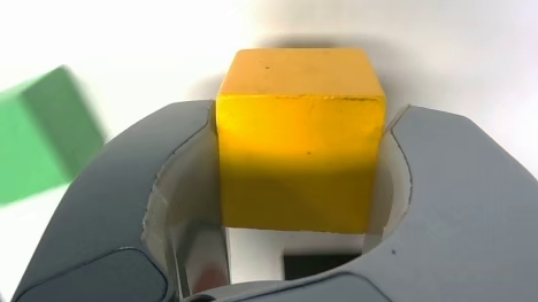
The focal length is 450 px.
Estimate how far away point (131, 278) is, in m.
0.07
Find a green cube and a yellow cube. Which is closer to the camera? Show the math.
Green cube: at (29, 138), depth: about 16.7 cm
Yellow cube: at (300, 111), depth: about 10.1 cm
Compare the depths: 10.1 < 16.7
Closer to the camera: yellow cube
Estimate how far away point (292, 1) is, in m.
0.17
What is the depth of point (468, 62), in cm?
17.3
